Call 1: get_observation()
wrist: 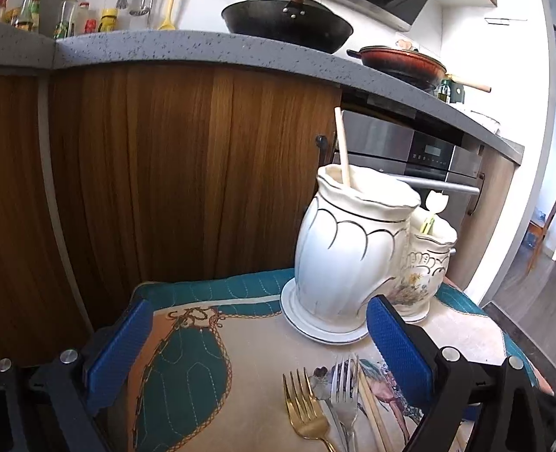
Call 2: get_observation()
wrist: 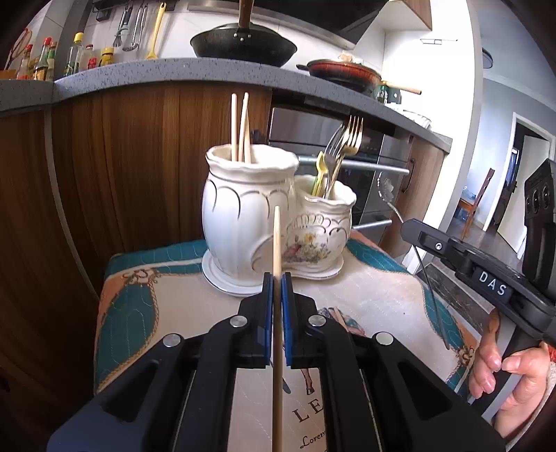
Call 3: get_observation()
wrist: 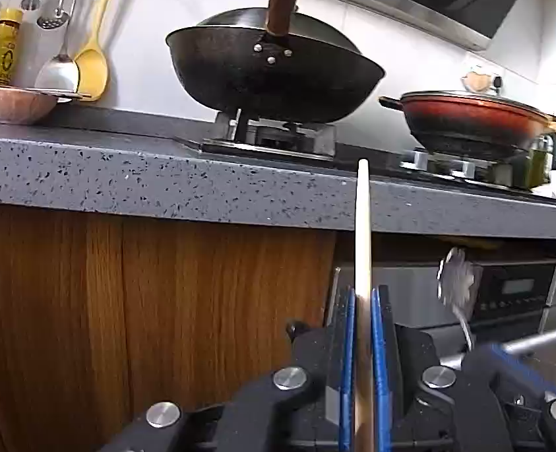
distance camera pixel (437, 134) About 28.7 inches
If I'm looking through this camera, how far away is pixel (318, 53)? About 19.2 inches
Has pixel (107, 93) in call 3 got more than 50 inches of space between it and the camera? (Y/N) N
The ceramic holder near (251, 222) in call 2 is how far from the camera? About 6.9 inches
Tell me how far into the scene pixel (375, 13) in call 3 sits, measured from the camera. About 36.0 inches
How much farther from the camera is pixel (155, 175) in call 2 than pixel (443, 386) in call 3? 11.4 inches
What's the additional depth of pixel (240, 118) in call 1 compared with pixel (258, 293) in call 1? About 3.5 inches
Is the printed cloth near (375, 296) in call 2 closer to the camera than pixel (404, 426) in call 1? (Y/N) N
